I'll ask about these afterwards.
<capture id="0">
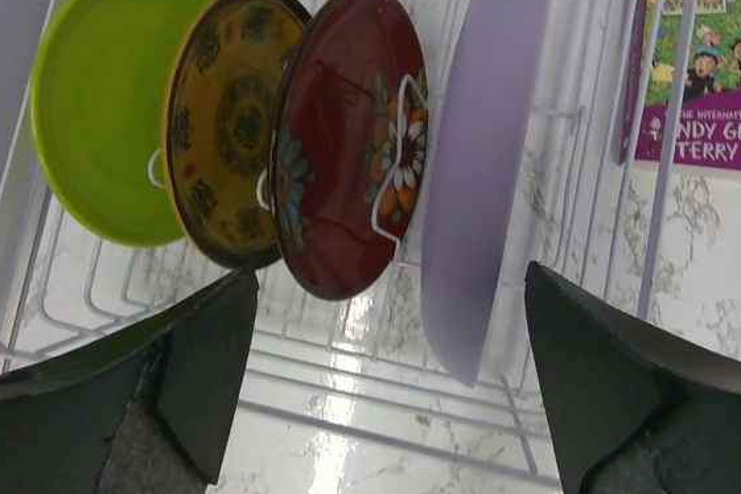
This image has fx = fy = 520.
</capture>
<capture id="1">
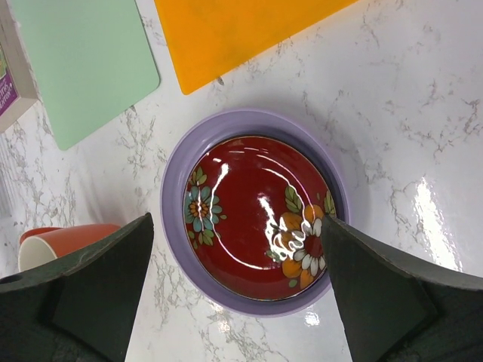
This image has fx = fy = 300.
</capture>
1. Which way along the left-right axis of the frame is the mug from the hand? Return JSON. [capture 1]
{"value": "left"}
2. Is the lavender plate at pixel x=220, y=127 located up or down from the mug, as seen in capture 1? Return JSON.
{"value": "up"}
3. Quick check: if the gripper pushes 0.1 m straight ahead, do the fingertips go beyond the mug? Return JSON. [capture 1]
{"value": true}
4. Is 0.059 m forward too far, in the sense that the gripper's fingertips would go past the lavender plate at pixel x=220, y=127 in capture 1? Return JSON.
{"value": false}
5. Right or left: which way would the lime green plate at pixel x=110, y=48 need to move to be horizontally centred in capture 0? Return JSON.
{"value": "right"}
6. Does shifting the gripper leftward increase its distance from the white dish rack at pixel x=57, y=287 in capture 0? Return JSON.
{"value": false}
